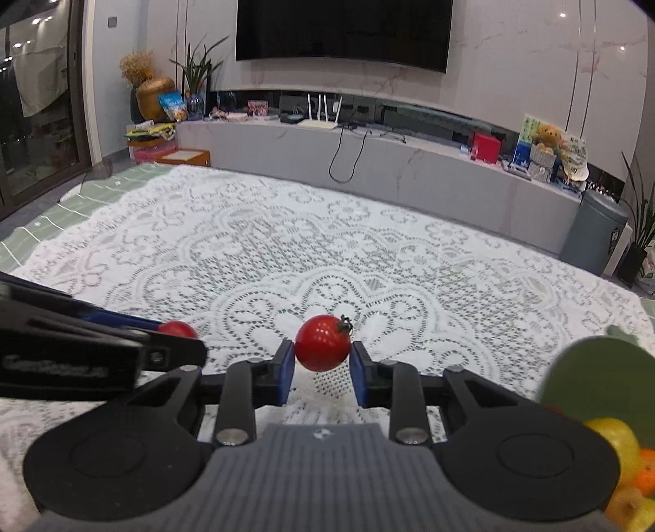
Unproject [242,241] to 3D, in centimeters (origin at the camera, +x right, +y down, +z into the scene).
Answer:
(-9.0, -3.8, 33.6)

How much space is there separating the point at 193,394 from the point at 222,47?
7.175 feet

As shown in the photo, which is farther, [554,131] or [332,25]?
[332,25]

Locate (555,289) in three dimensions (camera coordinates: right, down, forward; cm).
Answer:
(29.0, 1.7, 30.2)

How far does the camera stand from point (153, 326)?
154mm

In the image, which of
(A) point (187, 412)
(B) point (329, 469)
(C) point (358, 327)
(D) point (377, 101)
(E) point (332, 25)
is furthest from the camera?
(D) point (377, 101)

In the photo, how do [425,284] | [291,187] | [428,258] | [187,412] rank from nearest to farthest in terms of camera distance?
[187,412] → [425,284] → [428,258] → [291,187]

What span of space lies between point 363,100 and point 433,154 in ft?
1.743

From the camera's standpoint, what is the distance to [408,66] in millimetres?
1197

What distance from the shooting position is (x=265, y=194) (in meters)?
0.446

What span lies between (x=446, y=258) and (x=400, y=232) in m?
0.070

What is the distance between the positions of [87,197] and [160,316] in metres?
0.423

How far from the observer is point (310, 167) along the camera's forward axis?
1.531m

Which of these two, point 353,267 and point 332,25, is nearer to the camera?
point 353,267

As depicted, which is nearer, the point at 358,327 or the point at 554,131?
the point at 358,327

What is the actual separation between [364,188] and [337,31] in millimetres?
872

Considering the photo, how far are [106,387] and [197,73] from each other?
2203 mm

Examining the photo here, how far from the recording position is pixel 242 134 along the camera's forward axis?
1581 mm

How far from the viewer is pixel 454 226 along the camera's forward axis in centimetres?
40.4

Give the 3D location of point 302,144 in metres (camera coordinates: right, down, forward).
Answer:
(-0.105, -0.674, 1.477)

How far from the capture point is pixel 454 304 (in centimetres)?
27.2

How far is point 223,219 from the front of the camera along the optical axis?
37.5 centimetres

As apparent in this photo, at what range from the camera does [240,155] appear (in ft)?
5.451
